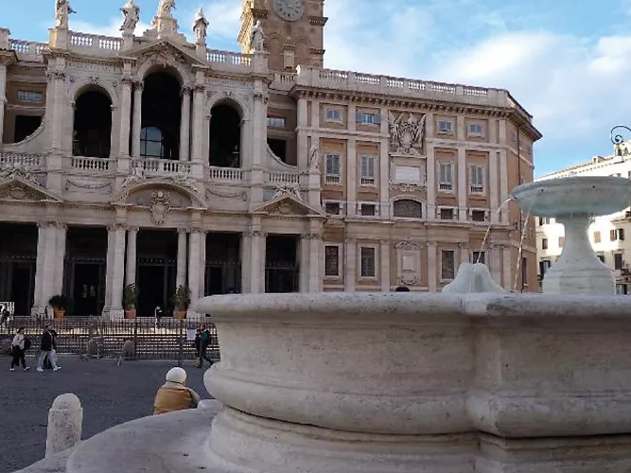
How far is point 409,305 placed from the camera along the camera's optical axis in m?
2.84

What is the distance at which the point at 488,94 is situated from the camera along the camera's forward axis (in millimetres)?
35448

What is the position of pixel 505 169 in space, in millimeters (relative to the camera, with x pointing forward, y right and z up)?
(35380, 10726, 3766)

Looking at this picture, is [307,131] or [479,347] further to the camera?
[307,131]

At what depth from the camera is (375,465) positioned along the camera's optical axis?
2.93m

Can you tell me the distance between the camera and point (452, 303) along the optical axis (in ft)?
9.32

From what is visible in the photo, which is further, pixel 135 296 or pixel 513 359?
pixel 135 296

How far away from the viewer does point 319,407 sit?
298 cm

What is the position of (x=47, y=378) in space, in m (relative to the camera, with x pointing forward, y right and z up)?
(13.87, -6.05, -3.22)

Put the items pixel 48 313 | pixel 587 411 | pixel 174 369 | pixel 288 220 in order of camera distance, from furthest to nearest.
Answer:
pixel 288 220
pixel 48 313
pixel 174 369
pixel 587 411

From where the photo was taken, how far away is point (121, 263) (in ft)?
90.1

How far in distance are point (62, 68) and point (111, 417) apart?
76.1 feet

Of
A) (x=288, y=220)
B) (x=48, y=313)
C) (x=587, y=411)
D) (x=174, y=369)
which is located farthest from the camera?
(x=288, y=220)

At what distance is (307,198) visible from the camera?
30580 mm

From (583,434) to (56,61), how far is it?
29.7 m

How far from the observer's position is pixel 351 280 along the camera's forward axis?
3181 centimetres

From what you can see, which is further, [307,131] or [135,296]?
[307,131]

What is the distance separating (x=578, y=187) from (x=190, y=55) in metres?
25.1

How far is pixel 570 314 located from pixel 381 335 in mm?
847

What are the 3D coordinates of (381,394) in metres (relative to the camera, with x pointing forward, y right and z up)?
(2.98, 0.32, -0.75)

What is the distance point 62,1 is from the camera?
1136 inches

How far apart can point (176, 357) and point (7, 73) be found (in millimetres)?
18074

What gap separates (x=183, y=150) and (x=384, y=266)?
11.7 meters
